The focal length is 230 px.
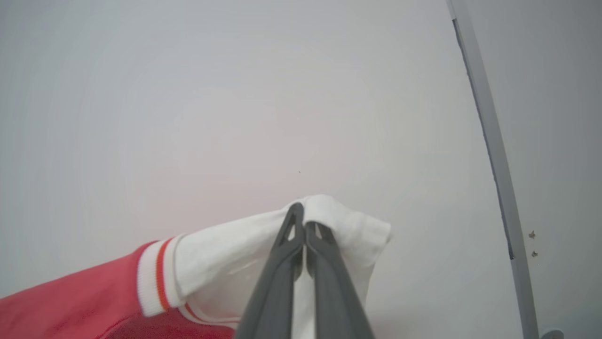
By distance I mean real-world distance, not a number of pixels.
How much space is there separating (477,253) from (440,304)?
87mm

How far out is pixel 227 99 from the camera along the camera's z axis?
302 mm

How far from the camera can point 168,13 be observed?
0.303 metres

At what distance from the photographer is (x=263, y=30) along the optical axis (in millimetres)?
301

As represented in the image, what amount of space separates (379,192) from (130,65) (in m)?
0.369

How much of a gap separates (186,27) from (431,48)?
1.078 ft

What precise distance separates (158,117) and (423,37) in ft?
1.210

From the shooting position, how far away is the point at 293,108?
0.304 m

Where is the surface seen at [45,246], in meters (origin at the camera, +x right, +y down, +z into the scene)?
(-0.345, 0.106, 0.299)

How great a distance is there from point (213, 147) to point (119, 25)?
0.208m

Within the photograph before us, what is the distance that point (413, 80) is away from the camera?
306mm

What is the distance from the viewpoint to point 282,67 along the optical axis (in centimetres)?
30.1

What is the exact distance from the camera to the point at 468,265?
31.6 cm

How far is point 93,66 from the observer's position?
0.299 meters

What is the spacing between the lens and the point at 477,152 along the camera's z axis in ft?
1.029

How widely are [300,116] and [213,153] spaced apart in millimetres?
125

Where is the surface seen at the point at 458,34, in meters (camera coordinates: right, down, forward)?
(0.219, -0.185, 0.313)

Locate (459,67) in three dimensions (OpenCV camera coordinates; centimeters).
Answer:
(21.8, -13.8, 31.1)
